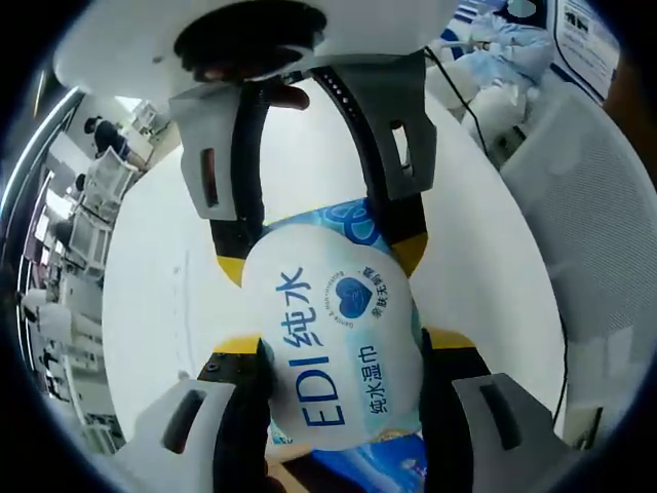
Is it the case that point (x=300, y=361) lies farther from the camera than point (x=311, y=92)? (Y/N)

N

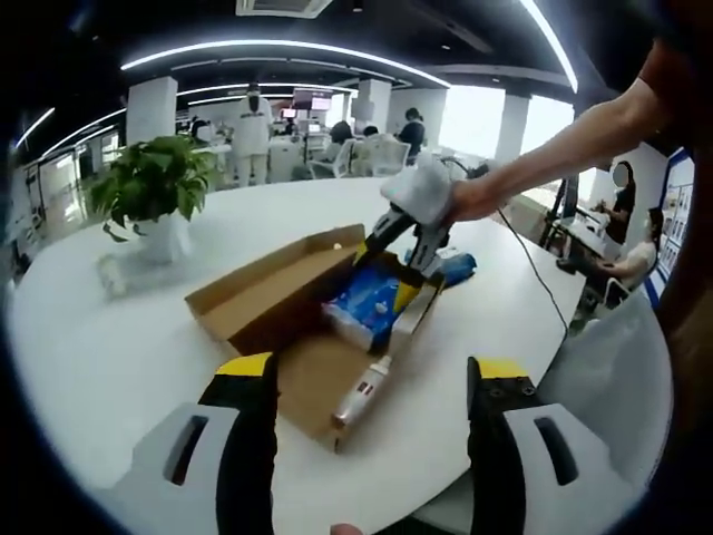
Is it the case that point (x=468, y=162) lies farther from the camera than point (x=169, y=233)? (Y/N)

Y

